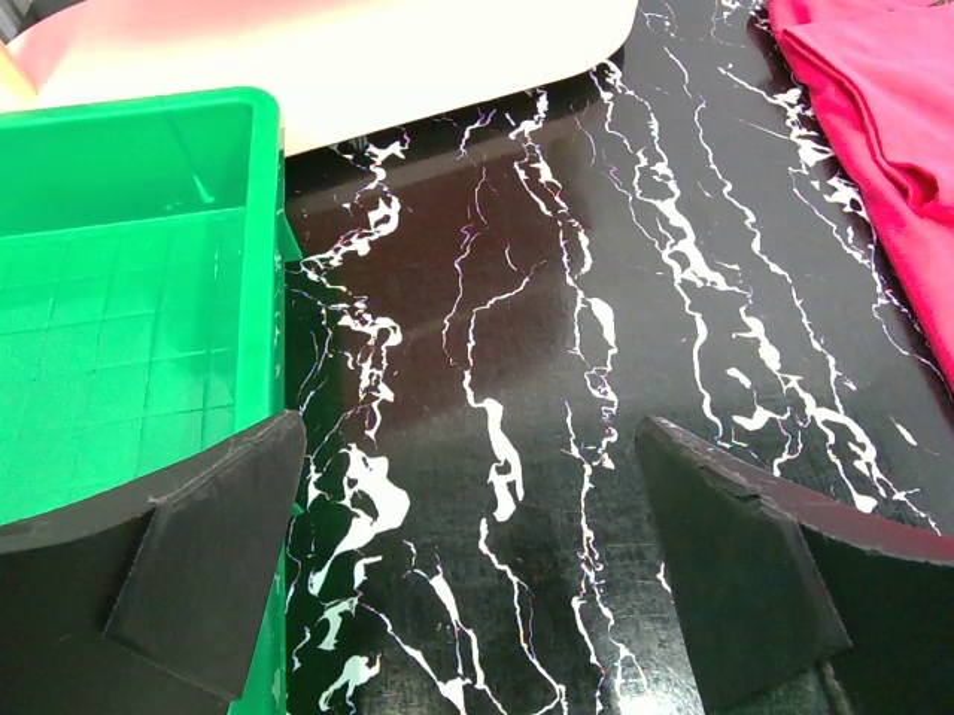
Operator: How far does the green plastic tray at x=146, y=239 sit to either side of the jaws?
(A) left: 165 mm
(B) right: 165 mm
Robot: A
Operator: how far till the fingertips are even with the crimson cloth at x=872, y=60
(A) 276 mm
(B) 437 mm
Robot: A
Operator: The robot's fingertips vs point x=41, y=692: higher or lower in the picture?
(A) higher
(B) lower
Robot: A
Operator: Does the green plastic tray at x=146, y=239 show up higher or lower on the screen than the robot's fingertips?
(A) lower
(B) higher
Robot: B
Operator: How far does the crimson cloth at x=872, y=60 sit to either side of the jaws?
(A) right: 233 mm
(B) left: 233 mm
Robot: A
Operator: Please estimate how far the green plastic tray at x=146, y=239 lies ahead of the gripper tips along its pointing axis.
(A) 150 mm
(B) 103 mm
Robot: A
